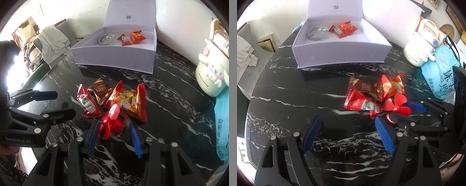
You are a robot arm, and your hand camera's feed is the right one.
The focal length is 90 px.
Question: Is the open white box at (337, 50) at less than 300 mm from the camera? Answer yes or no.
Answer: Yes

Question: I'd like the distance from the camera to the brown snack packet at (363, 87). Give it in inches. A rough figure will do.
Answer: The depth is 6 in.

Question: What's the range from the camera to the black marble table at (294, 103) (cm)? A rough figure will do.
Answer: Close to 14 cm.

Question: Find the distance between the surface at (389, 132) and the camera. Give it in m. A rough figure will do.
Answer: It's roughly 0.08 m from the lens.

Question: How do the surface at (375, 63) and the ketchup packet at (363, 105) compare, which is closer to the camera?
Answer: The ketchup packet at (363, 105), I think.

